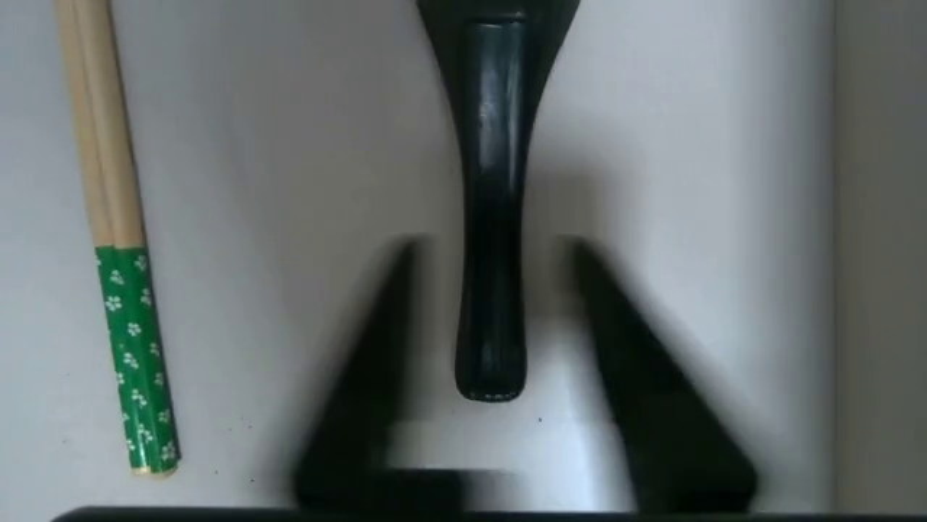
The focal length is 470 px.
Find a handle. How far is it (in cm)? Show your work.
Location: (490, 334)
Edges: (465, 210), (520, 210)
Size in pixels = 520 - 465 = 55 px
Real size ≈ 1.6 cm
Depth = focal length · real size / size in pixels = 470 · 1.6 / 55 = 13.7 cm
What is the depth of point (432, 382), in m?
0.156
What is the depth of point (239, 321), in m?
0.155
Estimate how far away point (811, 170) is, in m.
0.143
